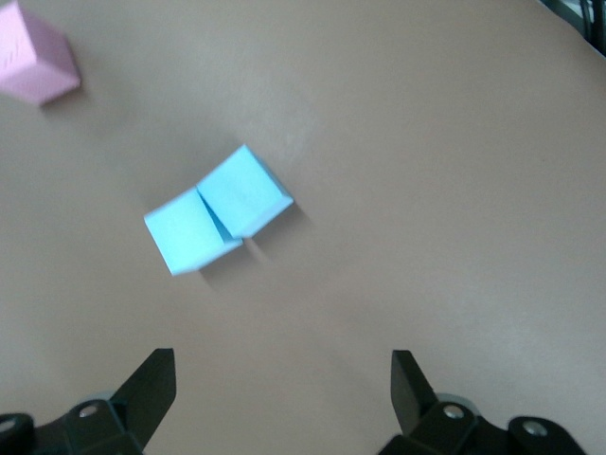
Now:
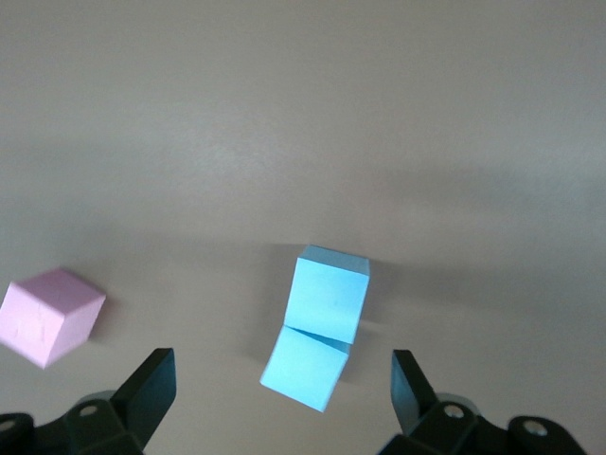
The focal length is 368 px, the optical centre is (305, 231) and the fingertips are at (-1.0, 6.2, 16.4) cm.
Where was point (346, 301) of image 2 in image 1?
[253, 203]
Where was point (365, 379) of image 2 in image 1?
[223, 289]
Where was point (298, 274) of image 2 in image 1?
[234, 159]
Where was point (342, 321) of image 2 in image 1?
[239, 216]
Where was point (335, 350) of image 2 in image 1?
[217, 232]
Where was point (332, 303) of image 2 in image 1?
[242, 196]
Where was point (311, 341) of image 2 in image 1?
[205, 213]
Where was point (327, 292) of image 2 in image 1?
[244, 185]
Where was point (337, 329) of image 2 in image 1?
[231, 218]
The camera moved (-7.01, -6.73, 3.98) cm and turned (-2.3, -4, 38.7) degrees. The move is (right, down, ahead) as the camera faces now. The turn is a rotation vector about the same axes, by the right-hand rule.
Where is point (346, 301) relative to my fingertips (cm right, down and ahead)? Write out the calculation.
In image 1: (253, 203)
Lens distortion: small
With the camera's turn undone = (253, 203) rotated by (2.3, 4, -38.7) degrees = (266, 220)
Disparity in y = 220 - 301 = -81 px
Pixels from centre = 220 - 231 = -11 px
Depth = (focal length · move down - pixels from centre · move ahead) / disparity = (368 · (-6.73) - (-11) · 3.98) / (-81) = (-2476.64 - (-43.78)) / (-81) = -2432.86 / (-81) = 30.0 cm
Right of the camera = (x - centre x) · depth / focal length = (346 - 305) · 30.0 / 368 = 3.3 cm
Down from the camera = (y - centre y) · depth / focal length = (301 - 231) · 30.0 / 368 = 5.7 cm
Offset = (right, down, depth) - fingertips = (3.3, 5.7, 30.0) - (-1.0, 6.2, 16.4) = (4.3, -0.5, 13.6) cm
Would the fingertips close on that exact spot? no
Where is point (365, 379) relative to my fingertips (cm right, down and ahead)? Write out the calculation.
In image 1: (223, 289)
Lens distortion: small
With the camera's turn undone = (223, 289) rotated by (2.3, 4, -38.7) degrees = (297, 304)
Disparity in y = 304 - 379 = -75 px
Pixels from centre = 304 - 231 = 73 px
Depth = (focal length · move down - pixels from centre · move ahead) / disparity = (368 · (-6.73) - 73 · 3.98) / (-75) = (-2476.64 - 290.54) / (-75) = -2767.18 / (-75) = 36.9 cm
Right of the camera = (x - centre x) · depth / focal length = (365 - 305) · 36.9 / 368 = 6.0 cm
Down from the camera = (y - centre y) · depth / focal length = (379 - 231) · 36.9 / 368 = 14.8 cm
Offset = (right, down, depth) - fingertips = (6.0, 14.8, 36.9) - (-1.0, 6.2, 16.4) = (7.0, 8.6, 20.5) cm
Would the fingertips close on that exact spot? no
